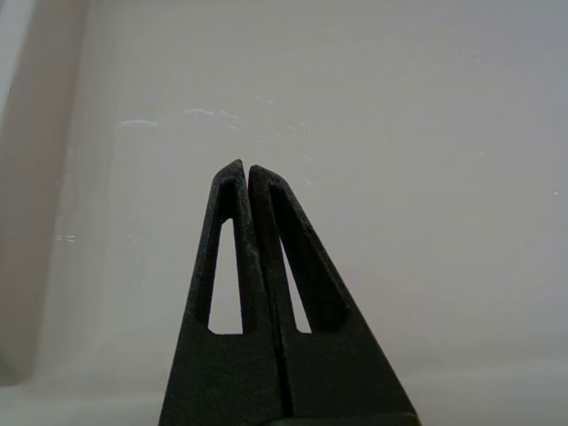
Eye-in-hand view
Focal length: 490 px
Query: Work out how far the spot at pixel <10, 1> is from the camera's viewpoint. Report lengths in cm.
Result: 20.6
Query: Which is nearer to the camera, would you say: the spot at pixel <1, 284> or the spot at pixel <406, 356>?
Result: spot at pixel <1, 284>
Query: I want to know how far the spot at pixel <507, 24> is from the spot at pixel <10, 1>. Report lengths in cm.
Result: 28.2
